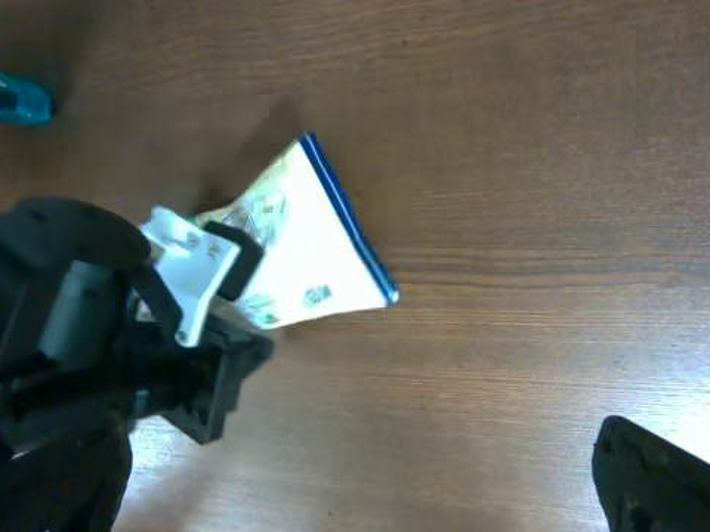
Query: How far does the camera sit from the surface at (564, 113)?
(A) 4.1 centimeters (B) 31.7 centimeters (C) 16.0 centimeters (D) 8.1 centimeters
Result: (B) 31.7 centimeters
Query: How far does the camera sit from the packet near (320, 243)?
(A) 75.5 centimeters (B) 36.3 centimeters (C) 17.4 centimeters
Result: (B) 36.3 centimeters
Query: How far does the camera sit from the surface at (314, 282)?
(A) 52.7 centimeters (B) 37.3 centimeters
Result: (B) 37.3 centimeters
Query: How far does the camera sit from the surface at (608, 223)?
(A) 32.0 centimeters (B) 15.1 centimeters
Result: (A) 32.0 centimeters
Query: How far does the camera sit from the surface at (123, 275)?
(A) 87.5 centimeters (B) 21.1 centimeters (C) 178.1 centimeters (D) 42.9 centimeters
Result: (B) 21.1 centimeters
